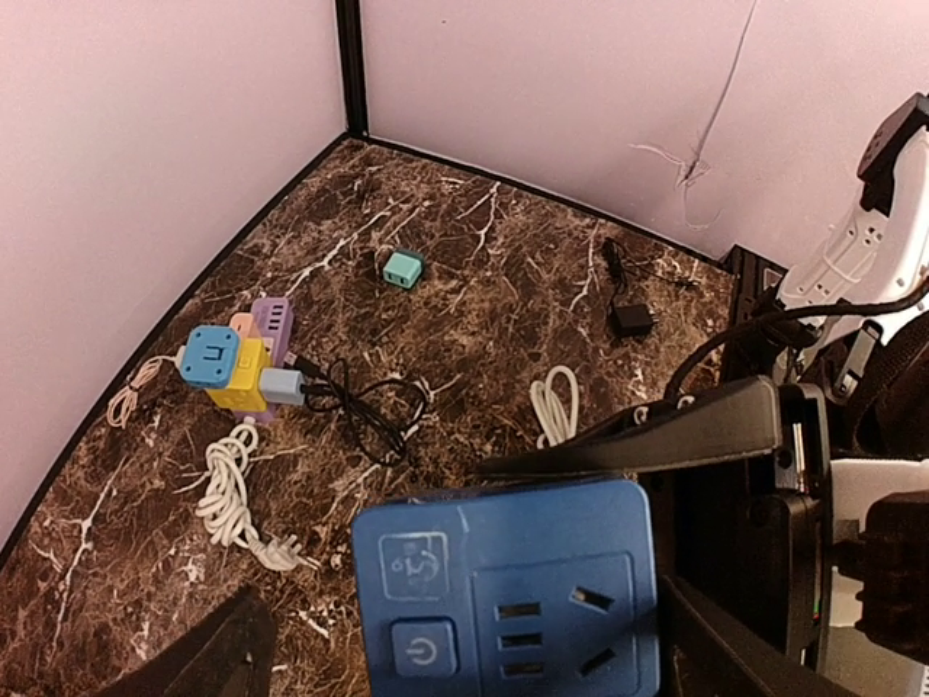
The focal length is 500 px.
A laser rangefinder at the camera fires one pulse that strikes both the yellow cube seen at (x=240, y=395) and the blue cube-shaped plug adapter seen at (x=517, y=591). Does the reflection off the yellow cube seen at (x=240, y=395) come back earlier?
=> No.
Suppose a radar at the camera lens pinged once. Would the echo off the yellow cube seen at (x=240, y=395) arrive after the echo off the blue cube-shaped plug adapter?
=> Yes.
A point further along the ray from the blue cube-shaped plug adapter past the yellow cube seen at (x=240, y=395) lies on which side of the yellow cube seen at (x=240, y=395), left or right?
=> Left.
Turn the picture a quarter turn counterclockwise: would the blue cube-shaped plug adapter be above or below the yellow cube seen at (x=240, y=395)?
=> Above.
